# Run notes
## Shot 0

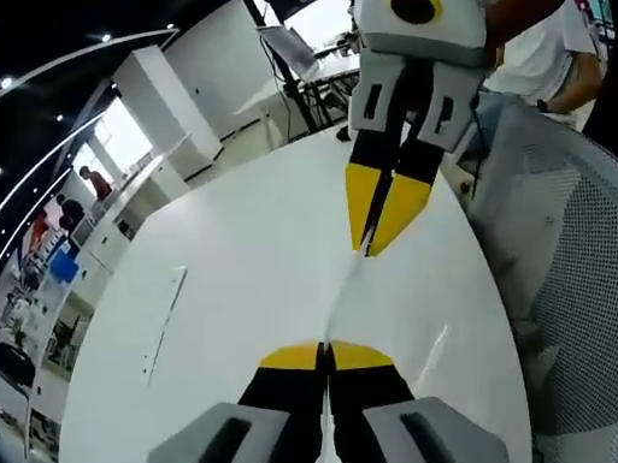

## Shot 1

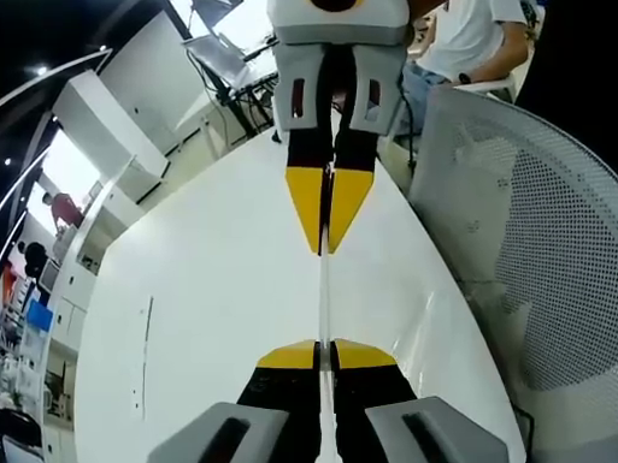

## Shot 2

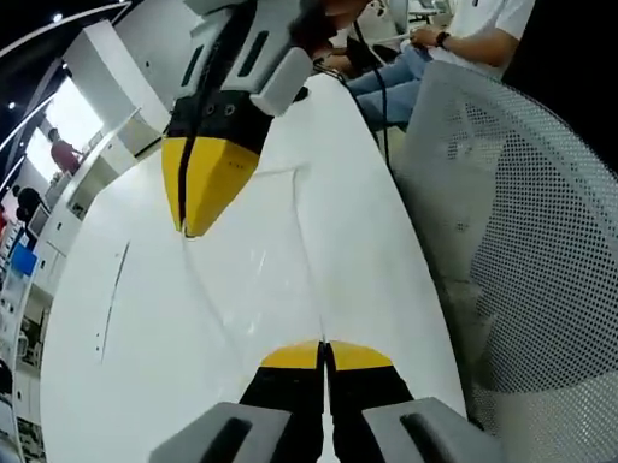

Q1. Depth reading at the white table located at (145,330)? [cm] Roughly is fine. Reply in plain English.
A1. I'd estimate 34 cm.

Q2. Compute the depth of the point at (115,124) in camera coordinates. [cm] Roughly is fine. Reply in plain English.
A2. Maybe 301 cm.

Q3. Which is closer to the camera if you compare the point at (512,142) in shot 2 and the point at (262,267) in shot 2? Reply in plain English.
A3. The point at (512,142) in shot 2 is the nearer one.

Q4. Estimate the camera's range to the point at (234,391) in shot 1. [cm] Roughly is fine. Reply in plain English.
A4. I'd estimate 30 cm.

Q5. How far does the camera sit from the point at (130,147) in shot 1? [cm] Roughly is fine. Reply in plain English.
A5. Its depth is about 319 cm.

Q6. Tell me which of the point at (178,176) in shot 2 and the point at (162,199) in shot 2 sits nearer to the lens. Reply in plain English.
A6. The point at (178,176) in shot 2, it seems.

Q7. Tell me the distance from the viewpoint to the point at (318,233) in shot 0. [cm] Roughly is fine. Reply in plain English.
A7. Roughly 44 cm from the viewpoint.

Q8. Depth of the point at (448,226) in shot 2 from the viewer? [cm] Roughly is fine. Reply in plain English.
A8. Somewhere near 25 cm.

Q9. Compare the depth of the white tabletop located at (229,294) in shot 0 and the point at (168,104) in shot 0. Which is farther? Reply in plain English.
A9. The point at (168,104) in shot 0 is farther.

